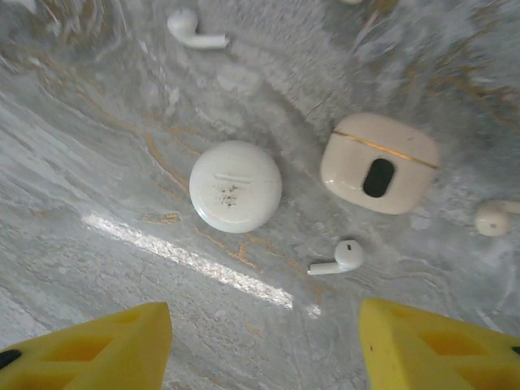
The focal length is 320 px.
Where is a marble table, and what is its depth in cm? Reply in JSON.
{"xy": [81, 122], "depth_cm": 18.5}
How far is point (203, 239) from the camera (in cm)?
19.0
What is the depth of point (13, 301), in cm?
21.4
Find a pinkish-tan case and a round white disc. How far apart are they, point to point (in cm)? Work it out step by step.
Pinkish-tan case: pixel (379, 162), depth ~ 14.9 cm
Round white disc: pixel (236, 187), depth ~ 16.2 cm
Offset across the image ~ 7.0 cm
Depth offset = 16.2 - 14.9 = 1.3 cm
Total distance = sqrt(offset across the image**2 + depth offset**2) = sqrt(7.0**2 + 1.3**2) = 7.1 cm
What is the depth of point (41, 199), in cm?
19.7
